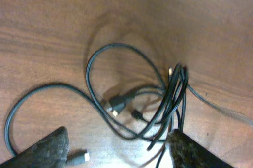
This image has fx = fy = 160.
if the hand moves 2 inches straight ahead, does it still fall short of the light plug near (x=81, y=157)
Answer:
yes
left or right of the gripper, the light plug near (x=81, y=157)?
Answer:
For the light plug near (x=81, y=157), it's left.
